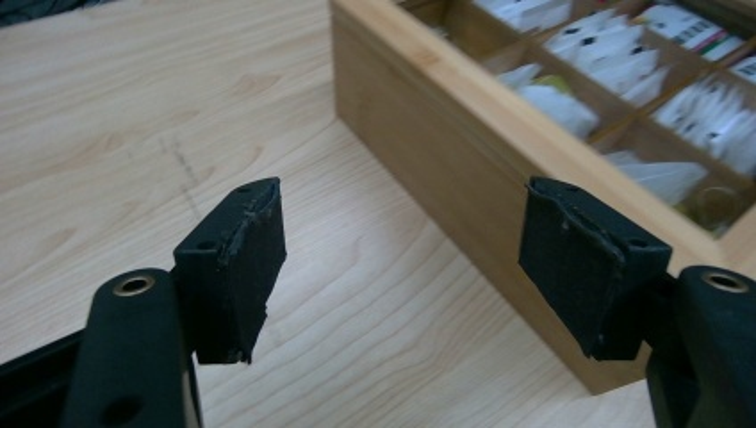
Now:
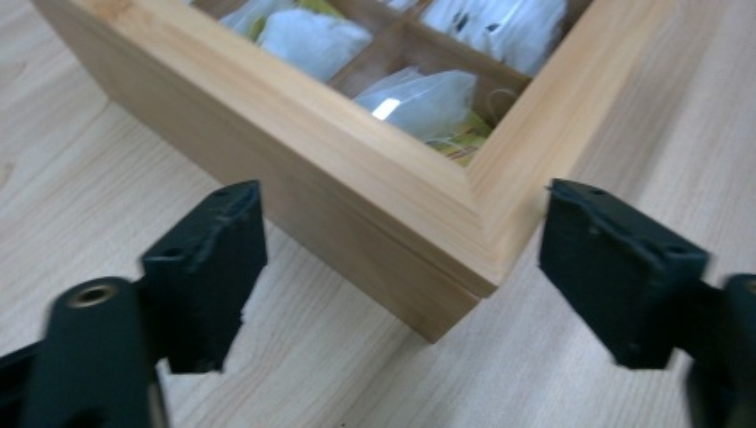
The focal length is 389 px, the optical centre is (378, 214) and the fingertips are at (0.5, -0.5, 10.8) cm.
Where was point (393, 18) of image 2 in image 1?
[626, 110]
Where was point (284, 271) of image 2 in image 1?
[464, 292]
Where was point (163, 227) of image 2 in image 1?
[367, 226]
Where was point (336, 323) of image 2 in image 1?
[505, 349]
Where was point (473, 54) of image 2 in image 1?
[699, 153]
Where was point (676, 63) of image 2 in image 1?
out of view
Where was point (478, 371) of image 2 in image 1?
out of view
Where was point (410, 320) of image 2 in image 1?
[576, 367]
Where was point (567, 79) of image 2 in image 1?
out of view
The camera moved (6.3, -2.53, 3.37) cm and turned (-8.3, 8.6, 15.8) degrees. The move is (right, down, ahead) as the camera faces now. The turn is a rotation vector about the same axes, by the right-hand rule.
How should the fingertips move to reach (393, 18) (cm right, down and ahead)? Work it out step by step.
Same point in image 1: (626, 110)
Lens distortion: small
With the camera's turn undone = (626, 110) rotated by (8.3, -8.6, -15.8) degrees = (520, 1)
Shift in x = 520 - 393 = 127 px
Pixels from centre = 520 - 378 = 142 px
Depth = (focal length · move right - pixels from centre · move ahead) / shift = (389 · 6.3 - 142 · 3.37) / 127 = (2450.7 - 478.54) / 127 = 1972.16 / 127 = 15.5 cm
Right of the camera = (x - centre x) · depth / focal length = (393 - 378) · 15.5 / 389 = 0.6 cm
Down from the camera = (y - centre y) · depth / focal length = (18 - 214) · 15.5 / 389 = -7.8 cm
Offset = (right, down, depth) - fingertips = (0.6, -7.8, 15.5) - (0.5, -0.5, 10.8) = (0.1, -7.3, 4.7) cm
Is that point where the fingertips would close? no
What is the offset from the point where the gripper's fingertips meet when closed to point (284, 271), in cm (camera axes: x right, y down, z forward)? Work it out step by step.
Same point in image 1: (464, 292)
Lens distortion: small
With the camera's turn undone = (464, 292) rotated by (8.3, -8.6, -15.8) degrees = (414, 217)
Shift in x = 414 - 284 = 130 px
Pixels from centre = 414 - 378 = 36 px
Depth = (focal length · move right - pixels from centre · move ahead) / shift = (389 · 6.3 - 36 · 3.37) / 130 = (2450.7 - 121.32) / 130 = 2329.38 / 130 = 17.9 cm
Right of the camera = (x - centre x) · depth / focal length = (284 - 378) · 17.9 / 389 = -4.3 cm
Down from the camera = (y - centre y) · depth / focal length = (271 - 214) · 17.9 / 389 = 2.6 cm
Offset = (right, down, depth) - fingertips = (-4.3, 2.6, 17.9) - (0.5, -0.5, 10.8) = (-4.8, 3.1, 7.1) cm
Is that point where the fingertips would close? no
